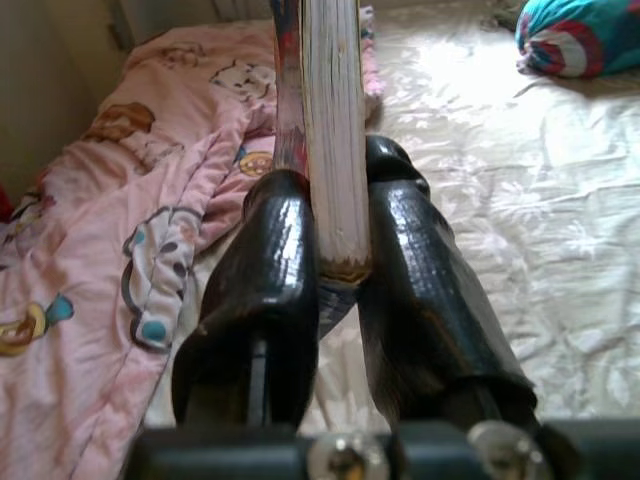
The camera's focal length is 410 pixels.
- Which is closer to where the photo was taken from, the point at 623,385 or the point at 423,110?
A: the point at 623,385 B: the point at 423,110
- A
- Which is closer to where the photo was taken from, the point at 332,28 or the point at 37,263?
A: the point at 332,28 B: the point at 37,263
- A
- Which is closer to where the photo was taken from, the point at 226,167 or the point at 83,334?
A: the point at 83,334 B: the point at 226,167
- A
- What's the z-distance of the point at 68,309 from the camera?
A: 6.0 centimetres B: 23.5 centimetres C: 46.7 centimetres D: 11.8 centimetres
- C
